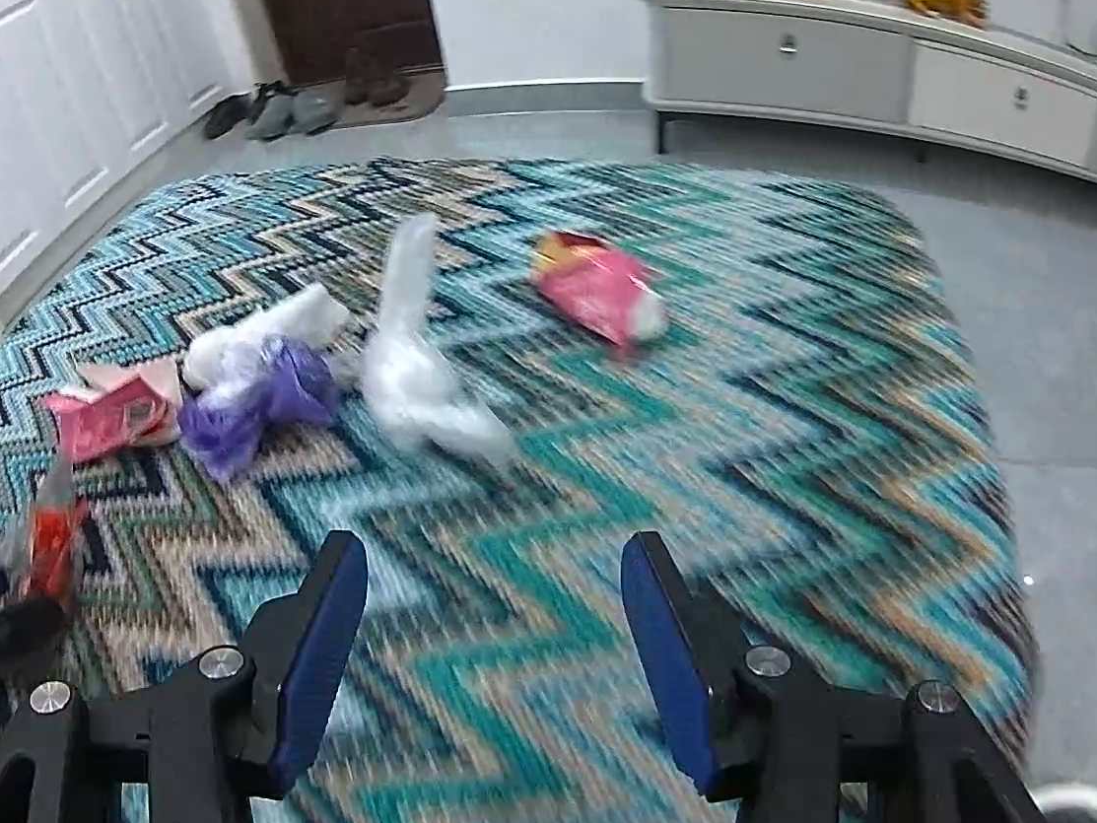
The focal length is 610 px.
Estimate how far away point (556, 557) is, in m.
0.18
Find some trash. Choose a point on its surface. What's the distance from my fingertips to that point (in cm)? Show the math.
Where the fingertips would meet: pixel (499, 559), depth ≈ 12.9 cm
Trash: pixel (593, 282), depth ≈ 23.1 cm
Forward = object depth - fingertip depth = 23.1 - 12.9 = 10.2 cm
Right of the fingertips ≈ 3.8 cm
Down from the fingertips ≈ -7.9 cm
Distance = √(forward² + right² + down²) = √(10.2² + 3.8² + (-7.9)²) = 13.4 cm
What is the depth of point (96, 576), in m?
0.20
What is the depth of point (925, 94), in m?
1.01
